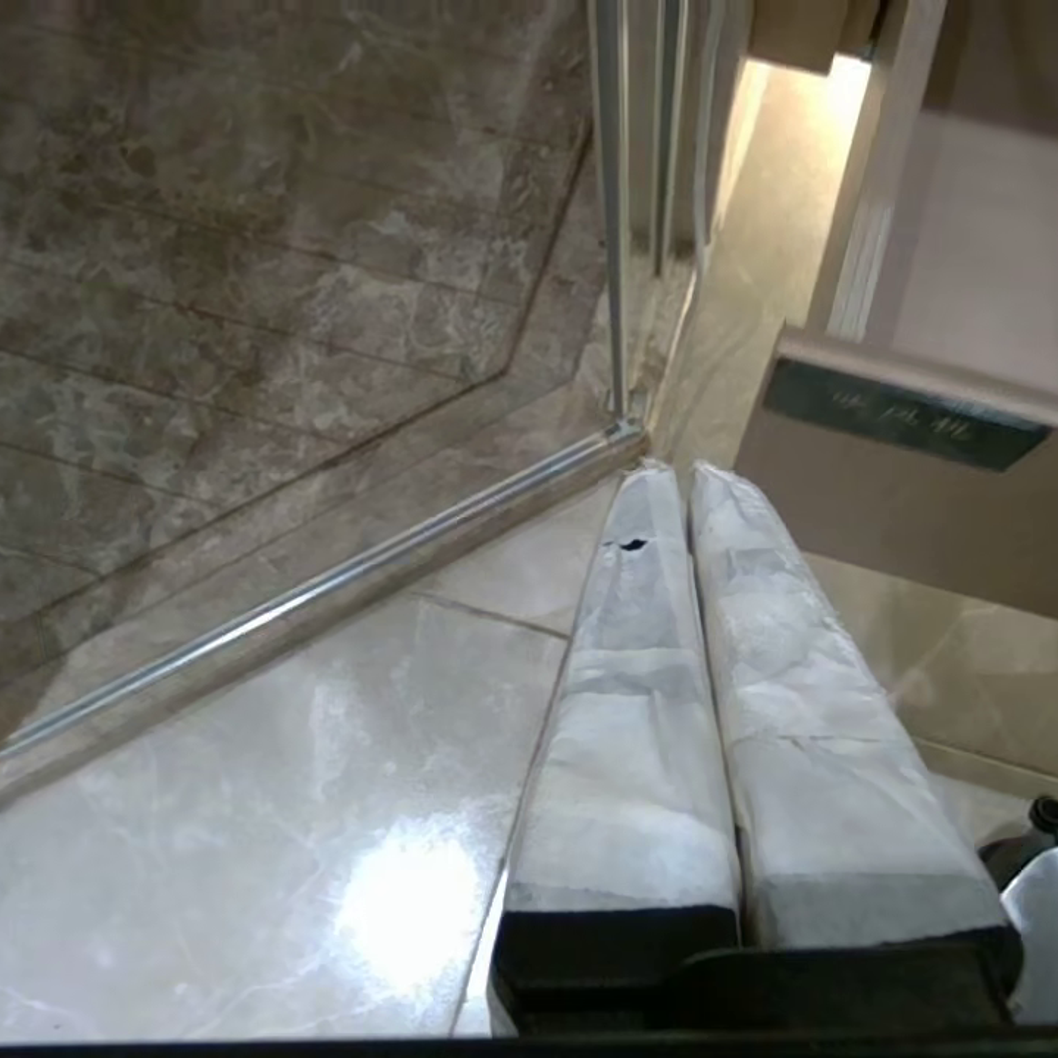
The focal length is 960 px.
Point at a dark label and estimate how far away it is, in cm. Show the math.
Location: (973, 435)
Edges: (769, 381), (1030, 450)
Apparent size = sqrt((1030 - 769)^2 + (450 - 381)^2) = 270 px
Actual size ≈ 9.3 cm
Depth = focal length * actual size / apparent size = 960 * 9.3 / 270 = 33.1 cm
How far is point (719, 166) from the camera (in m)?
0.67
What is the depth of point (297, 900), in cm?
68.7
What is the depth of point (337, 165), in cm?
80.3
